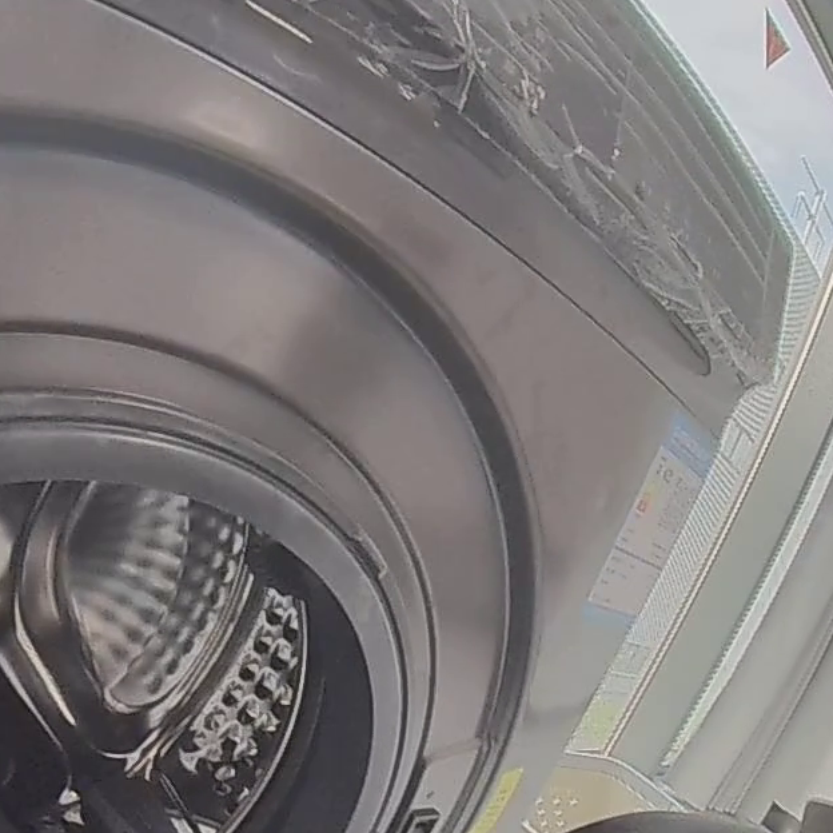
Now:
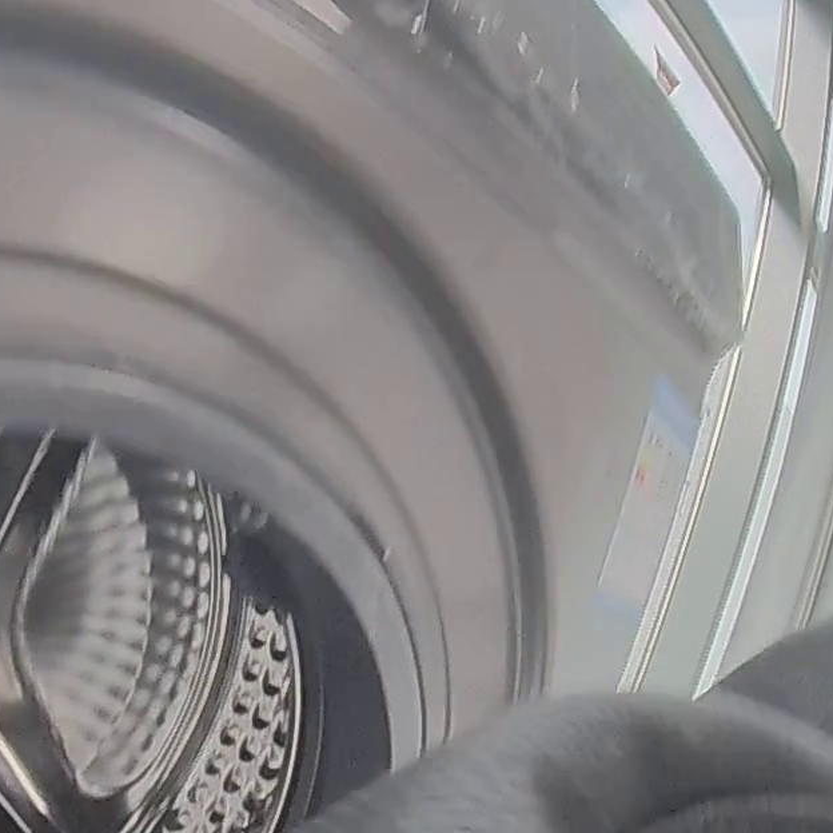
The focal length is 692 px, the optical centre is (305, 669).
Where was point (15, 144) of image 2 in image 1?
[71, 234]
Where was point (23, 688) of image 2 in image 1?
[61, 612]
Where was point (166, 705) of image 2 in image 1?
[190, 640]
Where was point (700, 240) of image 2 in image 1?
[737, 286]
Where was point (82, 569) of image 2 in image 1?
[123, 517]
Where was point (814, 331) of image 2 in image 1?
out of view
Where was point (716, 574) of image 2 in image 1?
[757, 550]
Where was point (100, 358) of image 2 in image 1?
[140, 420]
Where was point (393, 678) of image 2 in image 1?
[377, 676]
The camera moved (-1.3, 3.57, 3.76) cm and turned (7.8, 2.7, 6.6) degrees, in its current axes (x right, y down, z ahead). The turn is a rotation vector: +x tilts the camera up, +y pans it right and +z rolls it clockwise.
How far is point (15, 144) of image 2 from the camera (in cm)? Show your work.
Match in image 1: (71, 234)
Lens distortion: too large to triangulate
Depth by eye: about 12.3 cm
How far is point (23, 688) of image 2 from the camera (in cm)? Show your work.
Match in image 1: (61, 612)
Lens distortion: too large to triangulate
Depth by eye: about 46.7 cm
